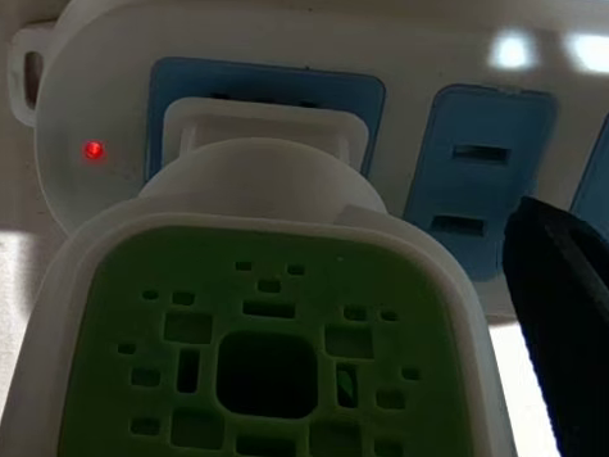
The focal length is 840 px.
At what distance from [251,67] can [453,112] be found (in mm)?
34

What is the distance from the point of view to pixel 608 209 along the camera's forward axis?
0.521ft

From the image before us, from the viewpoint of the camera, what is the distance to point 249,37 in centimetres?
13.7

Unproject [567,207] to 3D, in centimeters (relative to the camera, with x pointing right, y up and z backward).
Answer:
(4.5, 0.4, -15.7)

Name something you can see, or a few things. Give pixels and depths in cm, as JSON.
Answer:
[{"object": "power strip", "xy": [503, 90], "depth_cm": 14.4}]

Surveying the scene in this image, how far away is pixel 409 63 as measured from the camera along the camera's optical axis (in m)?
0.14

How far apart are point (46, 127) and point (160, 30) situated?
2.7cm

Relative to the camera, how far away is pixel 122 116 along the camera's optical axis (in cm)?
14.1

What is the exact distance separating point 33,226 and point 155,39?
6.9 cm

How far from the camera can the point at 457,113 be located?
5.71 inches

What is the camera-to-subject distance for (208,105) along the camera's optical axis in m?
0.14

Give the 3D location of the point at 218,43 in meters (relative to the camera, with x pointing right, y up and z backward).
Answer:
(-0.014, 0.030, -0.137)

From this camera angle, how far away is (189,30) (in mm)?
136

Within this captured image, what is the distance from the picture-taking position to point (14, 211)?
0.596 feet

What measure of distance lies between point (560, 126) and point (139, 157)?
72 mm
